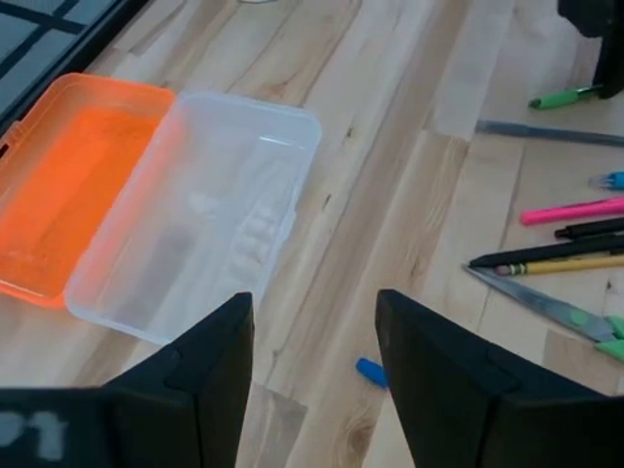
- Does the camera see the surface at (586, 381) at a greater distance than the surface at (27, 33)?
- no
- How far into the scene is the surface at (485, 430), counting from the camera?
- Close to 63 mm.
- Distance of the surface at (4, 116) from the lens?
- 384 mm.
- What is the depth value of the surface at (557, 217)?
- Roughly 339 mm from the viewpoint.
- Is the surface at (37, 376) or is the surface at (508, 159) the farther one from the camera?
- The surface at (508, 159) is further away.
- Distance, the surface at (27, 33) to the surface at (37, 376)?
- approx 2126 mm
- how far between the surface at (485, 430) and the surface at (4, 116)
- They're about 477 mm apart.
